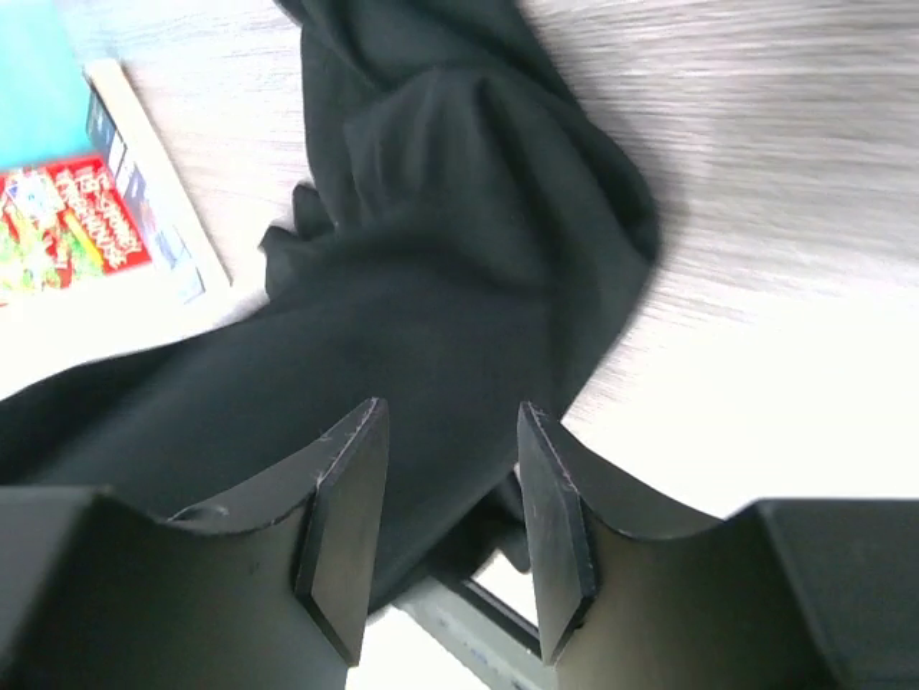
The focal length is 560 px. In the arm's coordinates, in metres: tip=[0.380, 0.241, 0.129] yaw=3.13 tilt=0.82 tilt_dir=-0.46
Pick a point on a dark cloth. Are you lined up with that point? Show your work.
Dark cloth: at (457, 276)
Going straight down, the gripper lands at: (643, 290)
Error right in the picture ≈ -0.076 m
Error up in the picture ≈ -0.012 m, ignoring height (the point only appears above the landing spot because of the viewpoint)
Picture right, in the arm's axes = (cos(yaw), sin(yaw)) = (cos(3.13), sin(3.13)) = (-1.000, 0.012)
Picture up, in the arm's axes = (-sin(yaw), cos(yaw)) = (-0.012, -1.000)
Move = error right · picture right + error up · picture up = -0.076 · (-1.000, 0.012) + (-0.012) · (-0.012, -1.000) = (0.076, 0.011) m
Target = tip + move = (0.380, 0.241) + (0.076, 0.011) = (0.456, 0.252) m
Distance to move = √(0.076² + 0.011²) = 0.077 m
Lined up (within 0.02 m)? 0.077 ≥ 0.02, so no
